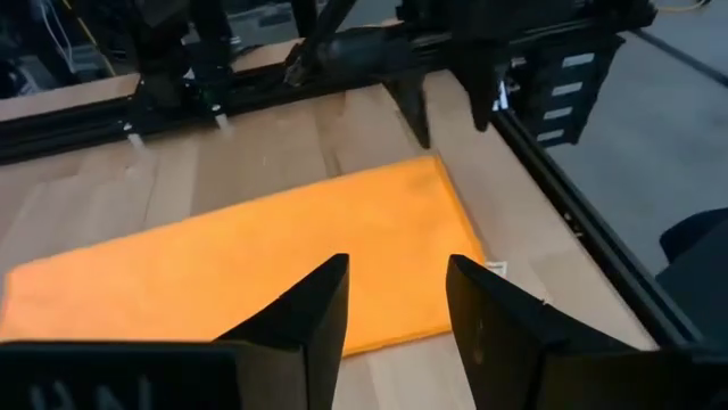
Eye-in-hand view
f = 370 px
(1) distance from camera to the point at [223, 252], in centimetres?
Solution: 33.1 centimetres.
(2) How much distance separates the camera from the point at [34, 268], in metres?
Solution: 0.341 metres.
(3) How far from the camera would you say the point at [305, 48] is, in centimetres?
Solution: 44.5 centimetres.
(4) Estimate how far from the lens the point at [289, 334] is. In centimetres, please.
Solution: 6.0 centimetres.
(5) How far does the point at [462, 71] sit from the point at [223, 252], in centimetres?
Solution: 26.0 centimetres.
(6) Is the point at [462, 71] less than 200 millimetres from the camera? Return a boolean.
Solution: False
